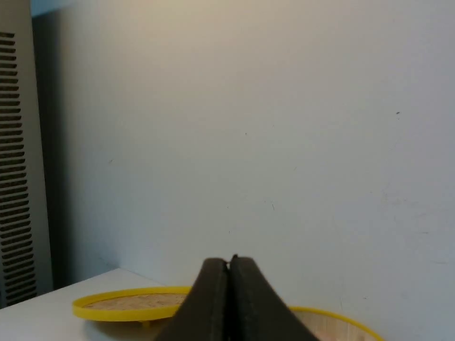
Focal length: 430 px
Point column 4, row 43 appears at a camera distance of 97.0 centimetres.
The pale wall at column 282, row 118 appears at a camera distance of 66.9 centimetres.
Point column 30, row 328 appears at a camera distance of 82.7 centimetres.
